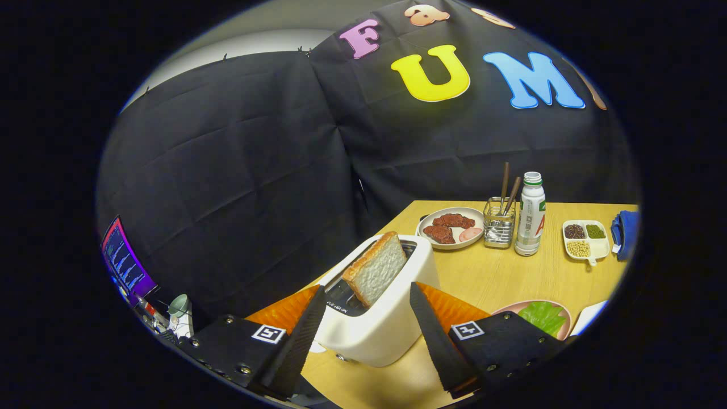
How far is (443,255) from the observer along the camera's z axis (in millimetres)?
437

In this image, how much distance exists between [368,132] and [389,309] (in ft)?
3.010

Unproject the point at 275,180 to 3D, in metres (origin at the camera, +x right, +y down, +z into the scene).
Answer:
(-0.418, -0.163, 0.749)

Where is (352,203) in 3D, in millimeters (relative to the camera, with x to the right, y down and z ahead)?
(-94, -59, 1070)

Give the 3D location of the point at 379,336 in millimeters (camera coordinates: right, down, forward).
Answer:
(10, 139, 142)

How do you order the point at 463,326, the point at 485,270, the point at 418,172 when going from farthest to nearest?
the point at 418,172 > the point at 485,270 > the point at 463,326

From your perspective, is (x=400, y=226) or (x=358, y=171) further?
(x=358, y=171)

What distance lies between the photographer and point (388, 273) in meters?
0.205

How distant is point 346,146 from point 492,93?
83.7 cm

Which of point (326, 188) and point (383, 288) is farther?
point (326, 188)

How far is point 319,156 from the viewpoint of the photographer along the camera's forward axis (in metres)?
0.909

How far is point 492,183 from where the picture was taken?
597 millimetres

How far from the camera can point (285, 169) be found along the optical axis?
30.90 inches

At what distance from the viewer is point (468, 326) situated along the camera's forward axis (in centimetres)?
6.3

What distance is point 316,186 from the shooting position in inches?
35.57

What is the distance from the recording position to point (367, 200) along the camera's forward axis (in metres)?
1.120

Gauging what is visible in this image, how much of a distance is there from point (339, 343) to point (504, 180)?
19.80 inches

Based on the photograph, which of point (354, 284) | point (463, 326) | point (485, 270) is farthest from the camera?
point (485, 270)

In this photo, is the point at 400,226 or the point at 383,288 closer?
the point at 383,288

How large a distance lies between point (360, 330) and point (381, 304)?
3.7 centimetres

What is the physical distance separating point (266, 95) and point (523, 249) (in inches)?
47.37

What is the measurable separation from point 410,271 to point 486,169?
62.3cm

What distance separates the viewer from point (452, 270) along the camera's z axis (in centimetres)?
37.7
